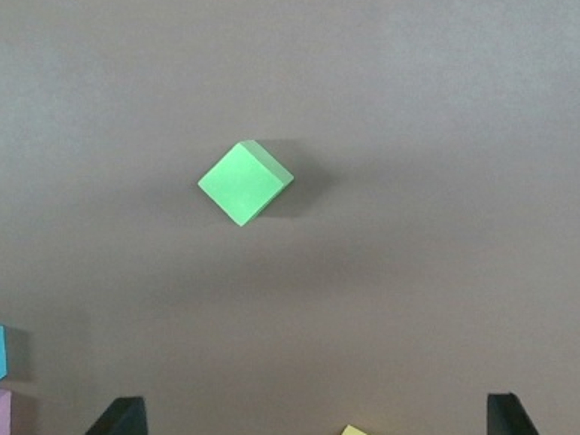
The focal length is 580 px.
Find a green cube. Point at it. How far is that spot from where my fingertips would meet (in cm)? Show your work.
Where the fingertips would meet: pixel (319, 404), depth ≈ 16.4 cm
Green cube: pixel (245, 182), depth ≈ 54.2 cm
Forward = object depth − fingertip depth = 54.2 − 16.4 = 37.8 cm
Right of the fingertips ≈ -9.4 cm
Down from the fingertips ≈ -7.1 cm
Total distance = √(forward² + right² + down²) = √(37.8² + (-9.4)² + (-7.1)²) = 39.6 cm
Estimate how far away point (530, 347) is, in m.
0.609
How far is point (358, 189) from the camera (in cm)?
60.0
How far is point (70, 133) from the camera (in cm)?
61.8
